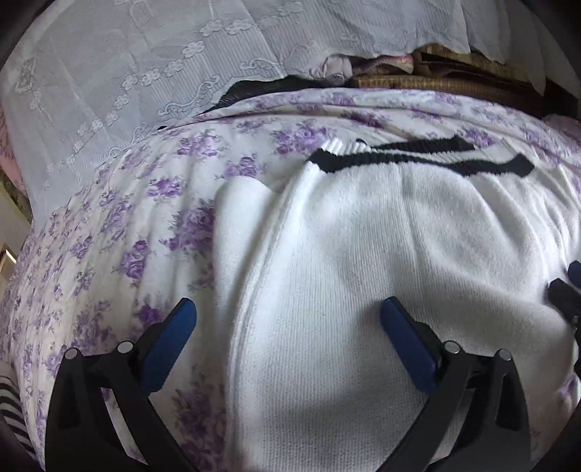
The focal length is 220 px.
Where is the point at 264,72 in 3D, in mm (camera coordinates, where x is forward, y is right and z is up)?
(391, -50, 365)

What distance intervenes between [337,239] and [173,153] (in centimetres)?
28.4

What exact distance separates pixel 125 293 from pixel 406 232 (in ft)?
0.73

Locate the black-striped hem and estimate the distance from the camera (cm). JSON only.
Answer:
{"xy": [399, 158], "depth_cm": 15.0}

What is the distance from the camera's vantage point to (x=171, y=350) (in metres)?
0.08

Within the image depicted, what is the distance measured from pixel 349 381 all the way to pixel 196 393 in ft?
0.28

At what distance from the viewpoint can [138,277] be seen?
162 mm

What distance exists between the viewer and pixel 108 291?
0.509 ft

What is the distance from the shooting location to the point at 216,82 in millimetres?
397

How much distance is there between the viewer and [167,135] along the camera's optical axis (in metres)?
0.34

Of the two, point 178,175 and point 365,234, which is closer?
point 365,234

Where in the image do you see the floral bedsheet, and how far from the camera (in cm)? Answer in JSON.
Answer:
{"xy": [108, 225], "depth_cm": 22.7}

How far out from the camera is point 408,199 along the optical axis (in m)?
0.14

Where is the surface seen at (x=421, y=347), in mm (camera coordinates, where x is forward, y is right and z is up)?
(68, 51, -42)

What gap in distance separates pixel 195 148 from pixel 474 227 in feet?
1.10

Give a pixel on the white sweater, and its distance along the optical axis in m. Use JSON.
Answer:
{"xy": [381, 254], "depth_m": 0.125}

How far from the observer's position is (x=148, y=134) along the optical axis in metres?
0.47

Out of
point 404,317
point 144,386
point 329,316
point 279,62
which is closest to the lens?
point 144,386

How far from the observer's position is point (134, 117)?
1.366 feet

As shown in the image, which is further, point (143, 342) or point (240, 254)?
point (240, 254)
